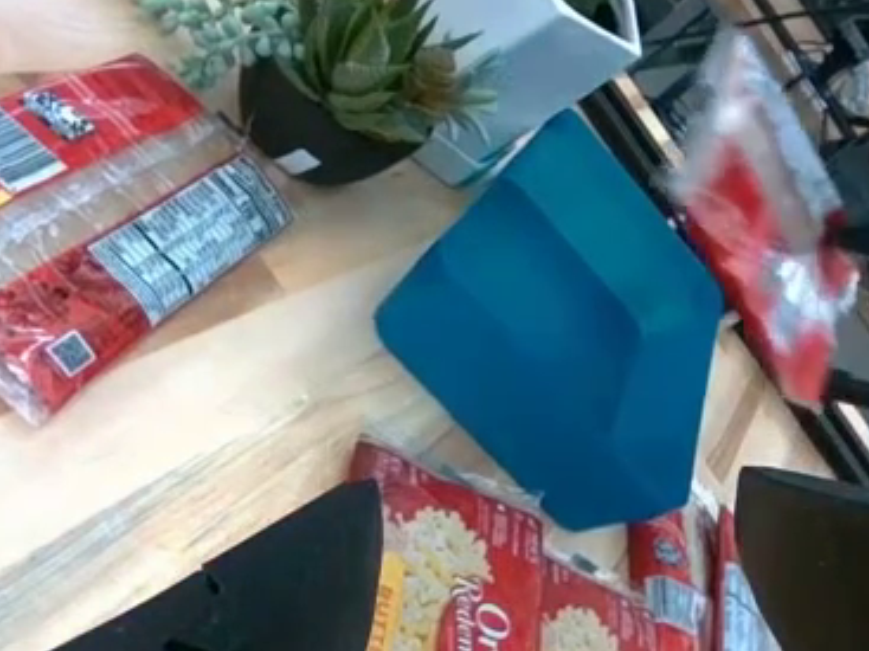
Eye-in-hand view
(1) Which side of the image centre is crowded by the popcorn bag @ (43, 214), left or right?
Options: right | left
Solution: left
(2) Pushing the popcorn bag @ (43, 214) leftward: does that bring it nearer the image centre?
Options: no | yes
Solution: no
